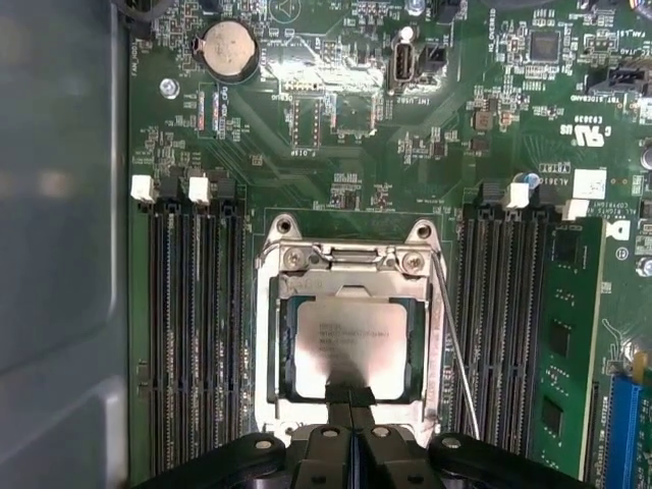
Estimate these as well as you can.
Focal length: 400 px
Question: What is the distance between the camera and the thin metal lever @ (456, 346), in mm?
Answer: Approx. 165 mm

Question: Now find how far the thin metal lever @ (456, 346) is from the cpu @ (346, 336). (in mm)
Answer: Approx. 47 mm

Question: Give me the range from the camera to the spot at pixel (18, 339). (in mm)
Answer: Approx. 110 mm

